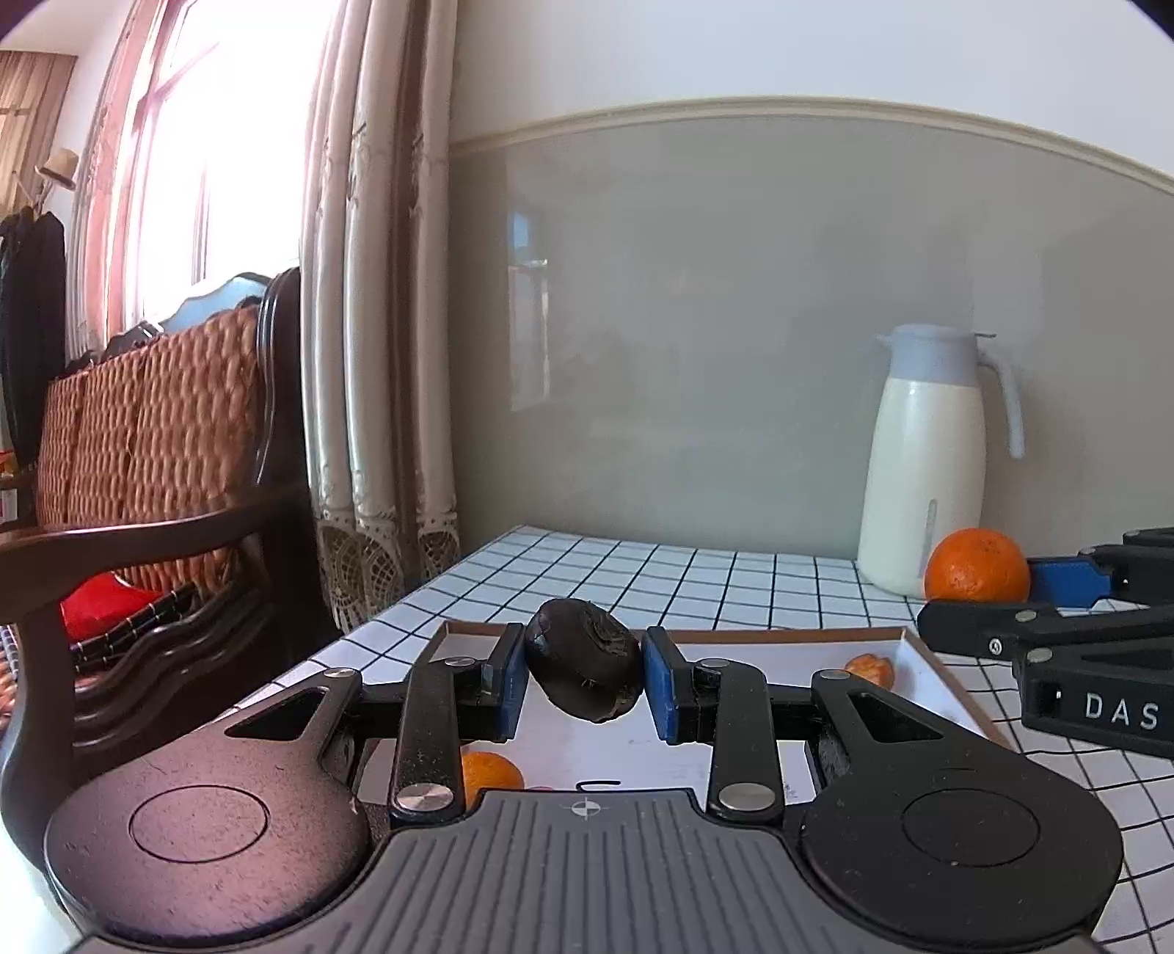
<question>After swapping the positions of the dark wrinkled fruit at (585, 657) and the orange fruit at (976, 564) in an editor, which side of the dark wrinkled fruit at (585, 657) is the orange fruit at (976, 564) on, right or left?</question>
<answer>left</answer>
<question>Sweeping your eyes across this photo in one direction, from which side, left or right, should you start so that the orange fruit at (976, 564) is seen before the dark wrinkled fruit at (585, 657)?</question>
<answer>right</answer>
